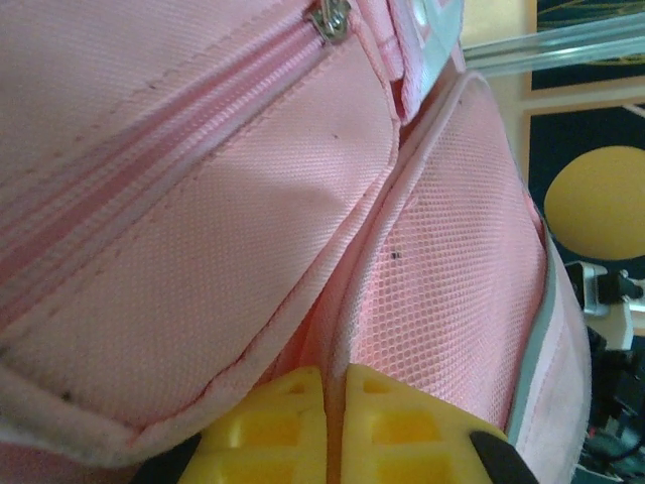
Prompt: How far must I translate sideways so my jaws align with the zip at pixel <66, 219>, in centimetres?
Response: left 4.2

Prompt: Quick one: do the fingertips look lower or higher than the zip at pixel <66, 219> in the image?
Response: lower

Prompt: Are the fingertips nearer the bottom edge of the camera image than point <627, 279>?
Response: yes

